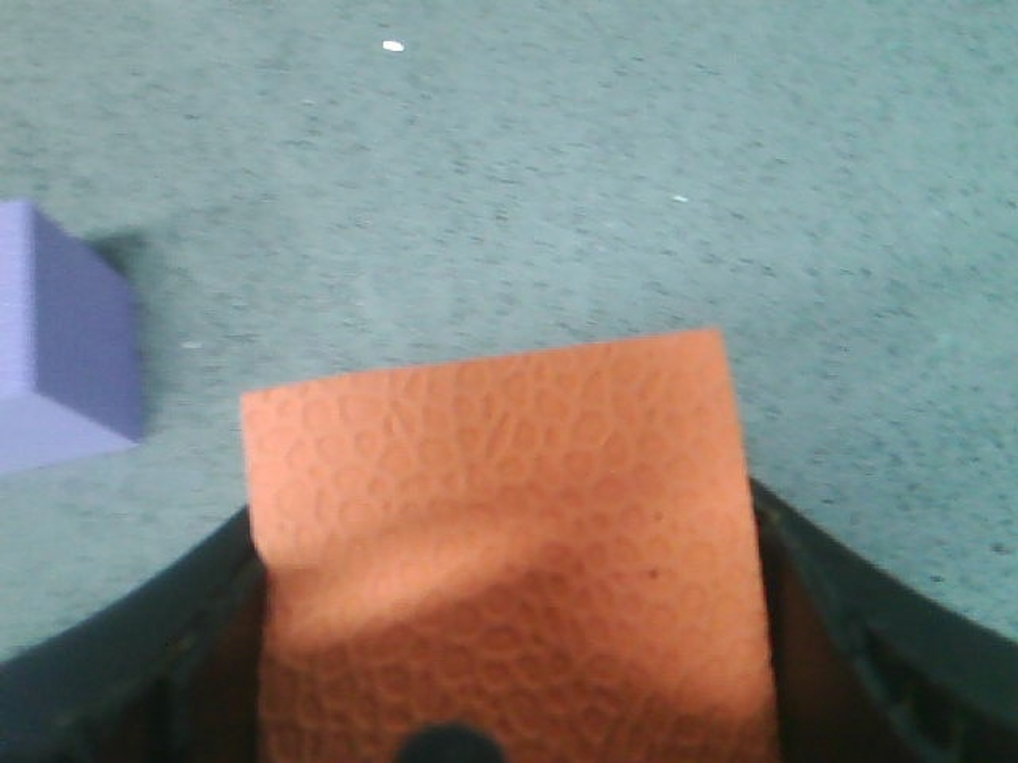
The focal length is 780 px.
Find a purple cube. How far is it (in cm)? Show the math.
Pixel: (69, 353)
Opposite edges: (71, 237), (71, 458)
Span in pixels = 458 - 237 = 221 px
Real span ~ 7.0 cm
Depth = focal length * real span / span in pixels = 780 * 7.0 / 221 = 24.7 cm
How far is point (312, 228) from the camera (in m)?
0.285
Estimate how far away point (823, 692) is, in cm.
8.1
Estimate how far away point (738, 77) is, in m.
0.297
